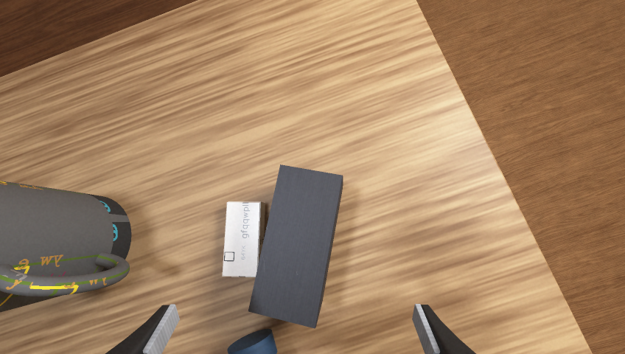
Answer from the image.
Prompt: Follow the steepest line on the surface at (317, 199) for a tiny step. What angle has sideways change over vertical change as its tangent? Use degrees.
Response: 90

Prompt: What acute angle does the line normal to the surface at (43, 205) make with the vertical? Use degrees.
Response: 89

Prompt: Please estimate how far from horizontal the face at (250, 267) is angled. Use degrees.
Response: 0

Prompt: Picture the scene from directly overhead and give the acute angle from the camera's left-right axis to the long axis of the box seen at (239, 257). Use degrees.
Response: 90

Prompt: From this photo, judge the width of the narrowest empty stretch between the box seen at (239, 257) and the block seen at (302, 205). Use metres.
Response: 0.01

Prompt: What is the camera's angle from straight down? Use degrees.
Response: 12

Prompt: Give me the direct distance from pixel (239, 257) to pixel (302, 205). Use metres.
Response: 0.08

